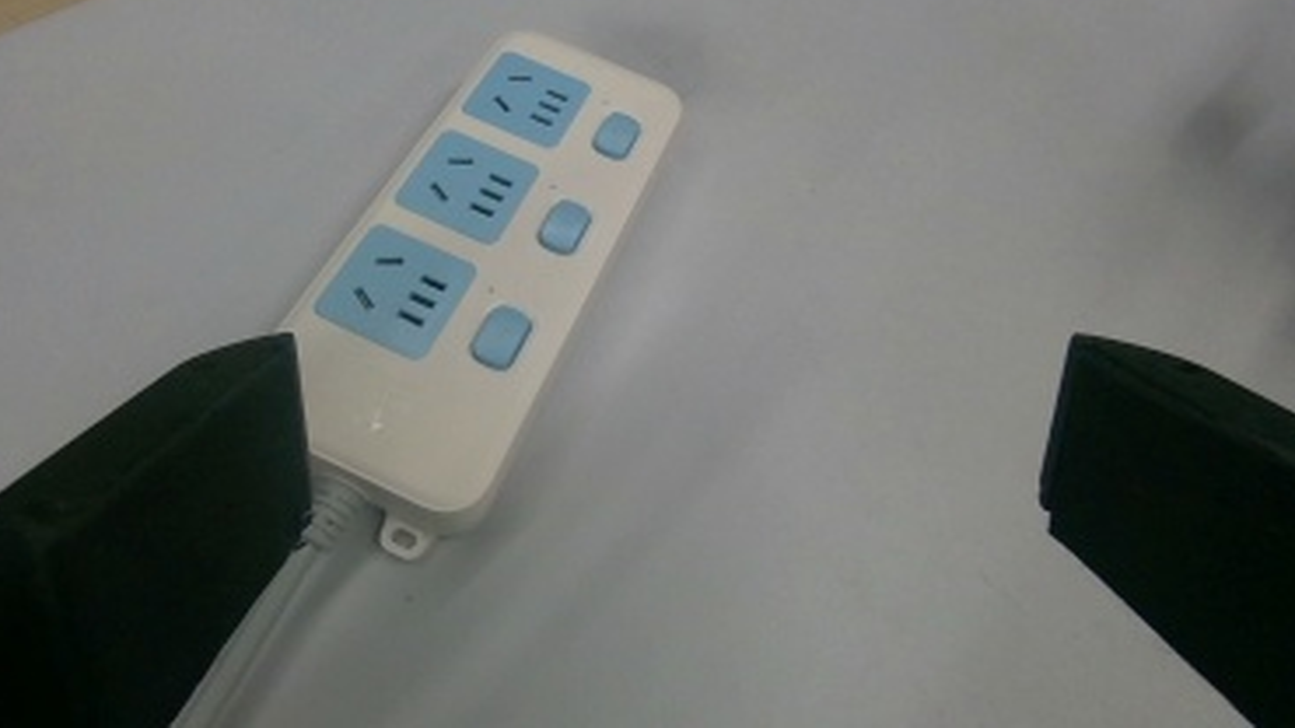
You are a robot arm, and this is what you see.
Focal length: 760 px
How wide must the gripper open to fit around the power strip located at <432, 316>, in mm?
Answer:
69 millimeters
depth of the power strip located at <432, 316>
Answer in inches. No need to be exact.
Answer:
8 inches
